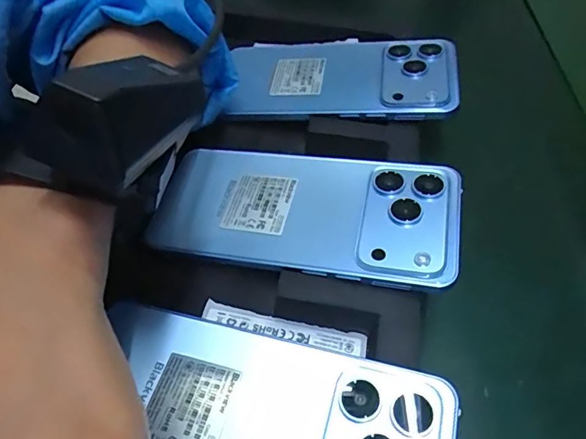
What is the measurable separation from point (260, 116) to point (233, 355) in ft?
0.538

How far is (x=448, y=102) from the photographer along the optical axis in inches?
10.97

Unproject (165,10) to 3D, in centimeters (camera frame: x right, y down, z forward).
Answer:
(-6.1, -10.0, 22.0)

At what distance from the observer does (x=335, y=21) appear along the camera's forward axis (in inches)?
14.60

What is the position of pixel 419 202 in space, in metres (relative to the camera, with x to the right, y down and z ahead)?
(0.065, -0.009, 0.237)

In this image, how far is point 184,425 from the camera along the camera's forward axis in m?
0.185

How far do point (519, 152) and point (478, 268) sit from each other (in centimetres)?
11.3

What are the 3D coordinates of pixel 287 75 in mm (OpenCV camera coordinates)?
(-4, -100, 318)

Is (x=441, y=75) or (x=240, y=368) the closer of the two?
(x=240, y=368)

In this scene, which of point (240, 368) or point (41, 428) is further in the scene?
point (240, 368)

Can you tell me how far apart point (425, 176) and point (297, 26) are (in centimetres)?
19.1

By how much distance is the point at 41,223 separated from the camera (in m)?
0.150

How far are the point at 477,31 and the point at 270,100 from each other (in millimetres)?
319

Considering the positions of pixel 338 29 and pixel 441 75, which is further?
pixel 338 29

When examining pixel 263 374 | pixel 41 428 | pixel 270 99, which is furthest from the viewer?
pixel 270 99

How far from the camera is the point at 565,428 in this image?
220mm

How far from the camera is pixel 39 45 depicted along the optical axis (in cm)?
22.0

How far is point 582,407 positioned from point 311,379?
0.143 meters

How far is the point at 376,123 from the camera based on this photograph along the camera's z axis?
0.290m

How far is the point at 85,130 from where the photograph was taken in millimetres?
131

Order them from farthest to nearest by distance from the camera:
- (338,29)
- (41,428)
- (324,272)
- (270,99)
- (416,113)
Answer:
(338,29), (270,99), (416,113), (324,272), (41,428)

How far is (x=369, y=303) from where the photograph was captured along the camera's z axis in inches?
8.51

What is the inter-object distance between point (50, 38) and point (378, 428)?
9.09 inches
